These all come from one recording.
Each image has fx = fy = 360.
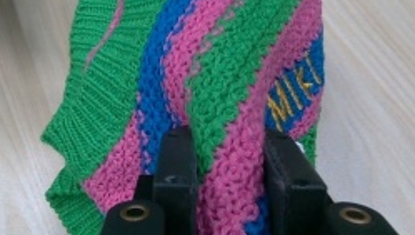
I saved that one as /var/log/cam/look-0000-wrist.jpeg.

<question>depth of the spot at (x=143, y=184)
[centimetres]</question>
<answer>8.5</answer>
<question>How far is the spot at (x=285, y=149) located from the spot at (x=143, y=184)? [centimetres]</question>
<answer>3.5</answer>
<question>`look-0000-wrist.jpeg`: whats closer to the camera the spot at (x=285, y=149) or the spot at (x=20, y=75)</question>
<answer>spot at (x=285, y=149)</answer>
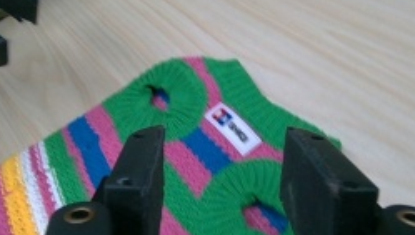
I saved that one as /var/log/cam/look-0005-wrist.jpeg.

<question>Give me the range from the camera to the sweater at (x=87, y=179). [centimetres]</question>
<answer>21.1</answer>
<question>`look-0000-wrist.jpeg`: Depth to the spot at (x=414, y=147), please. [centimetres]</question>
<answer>20.0</answer>
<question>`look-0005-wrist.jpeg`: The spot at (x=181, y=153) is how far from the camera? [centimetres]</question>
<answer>21.0</answer>
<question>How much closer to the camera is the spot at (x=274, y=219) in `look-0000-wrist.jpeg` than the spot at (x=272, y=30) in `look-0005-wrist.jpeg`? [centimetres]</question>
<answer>19.1</answer>
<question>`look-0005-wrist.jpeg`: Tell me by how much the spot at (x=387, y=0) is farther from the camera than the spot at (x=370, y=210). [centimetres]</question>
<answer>19.6</answer>
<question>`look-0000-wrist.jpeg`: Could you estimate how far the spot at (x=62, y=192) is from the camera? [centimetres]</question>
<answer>15.3</answer>
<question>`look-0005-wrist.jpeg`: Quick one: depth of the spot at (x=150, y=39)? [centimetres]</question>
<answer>28.9</answer>
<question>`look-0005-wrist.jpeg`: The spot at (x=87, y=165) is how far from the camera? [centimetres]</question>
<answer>21.5</answer>
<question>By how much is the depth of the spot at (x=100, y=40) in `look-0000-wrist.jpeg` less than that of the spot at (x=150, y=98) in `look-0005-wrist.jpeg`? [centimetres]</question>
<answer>7.3</answer>
